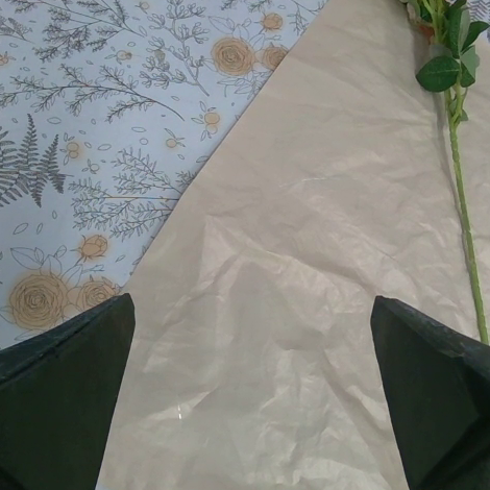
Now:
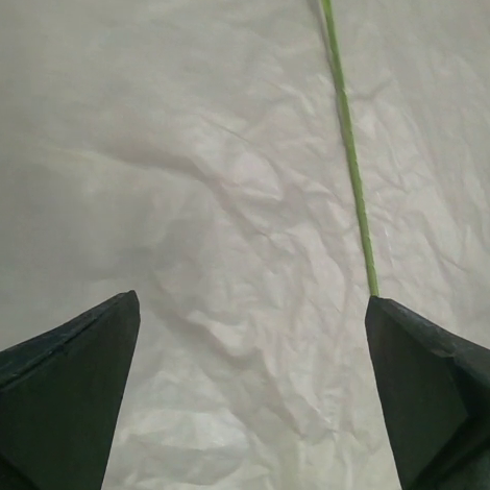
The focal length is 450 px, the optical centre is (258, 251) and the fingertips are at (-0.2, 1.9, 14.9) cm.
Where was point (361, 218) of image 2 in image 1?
[481, 331]
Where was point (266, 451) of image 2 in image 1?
out of view
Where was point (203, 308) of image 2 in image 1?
[359, 384]
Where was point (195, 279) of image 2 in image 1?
[353, 361]
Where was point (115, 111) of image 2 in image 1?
[307, 231]
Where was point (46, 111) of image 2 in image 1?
[264, 227]
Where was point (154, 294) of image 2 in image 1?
[326, 367]
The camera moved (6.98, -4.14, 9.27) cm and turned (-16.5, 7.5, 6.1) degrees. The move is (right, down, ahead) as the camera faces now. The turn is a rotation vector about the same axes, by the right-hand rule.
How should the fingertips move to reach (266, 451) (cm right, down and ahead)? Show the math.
In image 1: out of view, so can't triangulate
Estimated depth ≈ 28.0 cm
Right of the camera ≈ 0.5 cm
Down from the camera ≈ 12.6 cm
From the fingertips = (right, down, depth) − fingertips = (0.5, 12.6, 28.0) − (-0.2, 1.9, 14.9) = (0.7, 10.7, 13.1) cm
If I closed now, would that point be between the fingertips? no
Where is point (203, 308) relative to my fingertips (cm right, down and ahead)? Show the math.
In image 1: (359, 384)
Lens distortion: small
Without the rotation = (359, 384) rotated by (16.5, -7.5, -6.1) degrees = (302, 242)
Shift in x = 302 − 203 = 99 px
Pixels from centre = 302 − 258 = 44 px
Depth = (focal length × move right − pixels from centre × move ahead) ÷ shift = (450 × 6.98 − 44 × 9.27) ÷ 99 = (3141 − 407.88) ÷ 99 = 2733.12 ÷ 99 = 27.6 cm
Right of the camera = (x − centre x) × depth ÷ focal length = (203 − 258) × 27.6 ÷ 450 = -3.4 cm
Down from the camera = (y − centre y) × depth ÷ focal length = (308 − 251) × 27.6 ÷ 450 = 3.5 cm
From the fingertips = (right, down, depth) − fingertips = (-3.4, 3.5, 27.6) − (-0.2, 1.9, 14.9) = (-3.2, 1.6, 12.7) cm
If I closed now, would that point be between the fingertips? no
